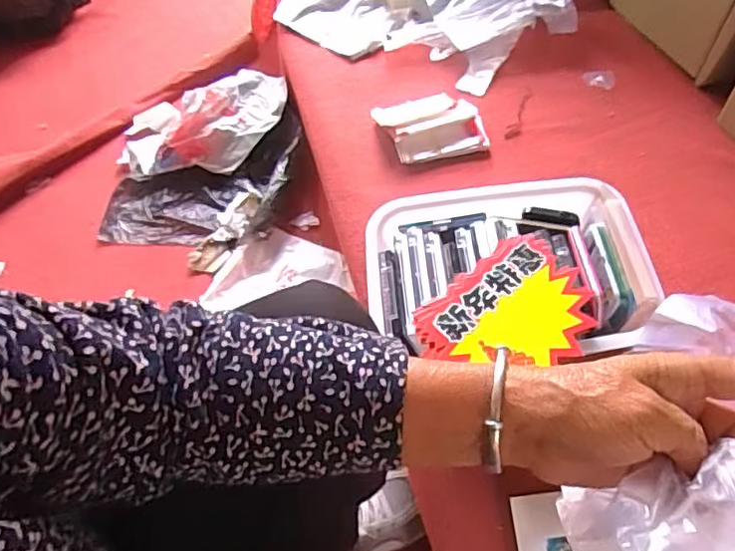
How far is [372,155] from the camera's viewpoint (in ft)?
2.75

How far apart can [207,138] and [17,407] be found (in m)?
0.87

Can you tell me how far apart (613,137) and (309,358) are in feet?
2.13

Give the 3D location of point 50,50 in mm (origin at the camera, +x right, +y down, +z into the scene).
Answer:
(-684, -496, 1357)

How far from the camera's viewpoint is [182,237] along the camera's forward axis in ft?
3.35

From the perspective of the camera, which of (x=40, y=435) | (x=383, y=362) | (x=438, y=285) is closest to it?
(x=40, y=435)

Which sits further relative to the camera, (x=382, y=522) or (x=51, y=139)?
(x=51, y=139)

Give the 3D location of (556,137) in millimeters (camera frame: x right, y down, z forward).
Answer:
(270, -196, 817)

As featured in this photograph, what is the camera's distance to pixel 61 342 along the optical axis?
0.28 m

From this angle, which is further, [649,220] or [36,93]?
[36,93]

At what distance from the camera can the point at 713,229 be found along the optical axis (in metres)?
0.69

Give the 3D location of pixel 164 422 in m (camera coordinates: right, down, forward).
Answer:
(-0.098, 0.071, 0.320)

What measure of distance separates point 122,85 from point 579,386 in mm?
1215

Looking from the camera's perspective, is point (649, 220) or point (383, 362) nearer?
point (383, 362)

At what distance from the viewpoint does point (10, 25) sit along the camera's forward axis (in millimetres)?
1351

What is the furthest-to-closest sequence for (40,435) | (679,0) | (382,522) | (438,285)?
1. (679,0)
2. (382,522)
3. (438,285)
4. (40,435)

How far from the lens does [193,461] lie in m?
0.33

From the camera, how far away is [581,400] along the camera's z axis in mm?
278

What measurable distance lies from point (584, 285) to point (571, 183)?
14.6 cm

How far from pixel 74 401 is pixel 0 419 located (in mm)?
36

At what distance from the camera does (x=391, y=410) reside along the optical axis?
1.016 feet

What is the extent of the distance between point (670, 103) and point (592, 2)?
297mm

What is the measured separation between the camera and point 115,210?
3.522 feet
